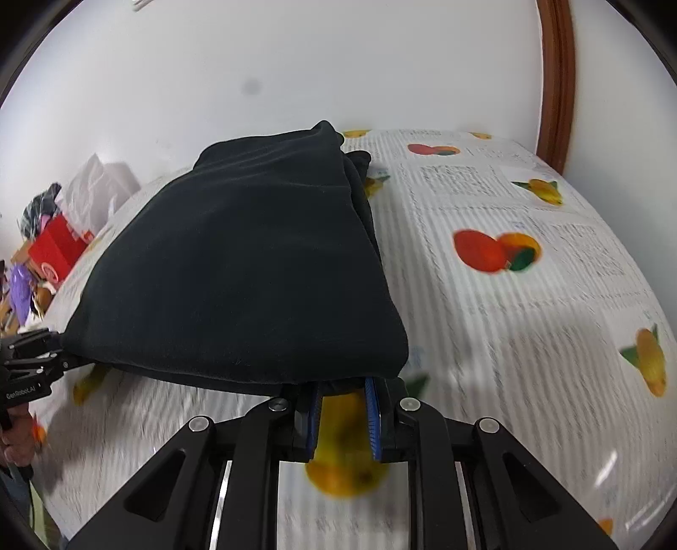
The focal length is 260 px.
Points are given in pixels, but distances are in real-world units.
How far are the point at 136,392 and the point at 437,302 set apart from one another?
22.0 cm

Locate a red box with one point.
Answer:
[55, 250]

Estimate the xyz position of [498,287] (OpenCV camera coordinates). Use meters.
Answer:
(0.111, -0.002, 0.164)

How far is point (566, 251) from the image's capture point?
0.18m

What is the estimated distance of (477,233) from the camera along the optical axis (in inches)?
8.10

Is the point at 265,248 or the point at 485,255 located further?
the point at 485,255

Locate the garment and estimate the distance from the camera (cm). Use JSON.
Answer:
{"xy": [237, 262], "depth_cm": 12.0}

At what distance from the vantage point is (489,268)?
0.580 ft

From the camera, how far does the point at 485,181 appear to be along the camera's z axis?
0.892 ft

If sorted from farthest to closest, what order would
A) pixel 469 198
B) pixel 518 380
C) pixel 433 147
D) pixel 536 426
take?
pixel 433 147, pixel 469 198, pixel 518 380, pixel 536 426

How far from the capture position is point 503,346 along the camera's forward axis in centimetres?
13.4

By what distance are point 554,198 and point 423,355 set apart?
0.29 metres

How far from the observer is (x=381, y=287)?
11.1 centimetres

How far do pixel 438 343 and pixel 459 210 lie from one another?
5.98 inches

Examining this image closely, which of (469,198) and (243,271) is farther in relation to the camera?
(469,198)

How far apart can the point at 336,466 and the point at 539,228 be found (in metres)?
0.27

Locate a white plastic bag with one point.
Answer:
[97, 190]

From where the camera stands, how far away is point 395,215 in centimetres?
23.6

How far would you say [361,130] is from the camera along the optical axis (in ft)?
1.42

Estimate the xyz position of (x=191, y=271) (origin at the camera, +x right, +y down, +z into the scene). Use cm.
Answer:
(-7.8, -0.9, 12.2)
